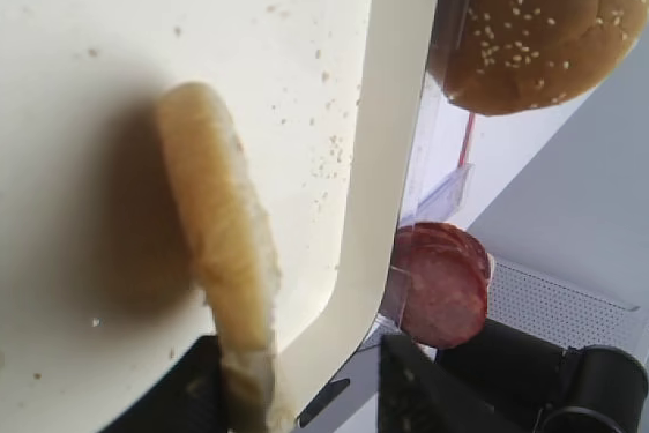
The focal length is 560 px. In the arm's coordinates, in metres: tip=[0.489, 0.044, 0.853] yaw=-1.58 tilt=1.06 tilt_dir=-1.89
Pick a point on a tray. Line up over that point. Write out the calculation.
Tray: pixel (65, 311)
Where the gripper would land: (92, 280)
Offset right in the image ≈ -0.009 m
Offset up in the image ≈ -0.003 m
Image right, in the arm's axes = (cos(yaw), sin(yaw)) = (cos(-1.58), sin(-1.58)) = (-0.009, -1.000)
Image up, in the arm's axes = (-sin(yaw), cos(yaw)) = (1.000, -0.009)
Move = offset right × image right + offset up × image up = -0.009 × (-0.009, -1.000) + (-0.003) × (1.000, -0.009) = (-0.003, 0.009) m
Goal = tip + move = (0.489, 0.044) + (-0.003, 0.009) = (0.486, 0.053) m
Distance to move = √((-0.003)² + 0.009²) = 0.009 m
Lined up before moving (within 0.02 m)? 0.009 < 0.02, so yes
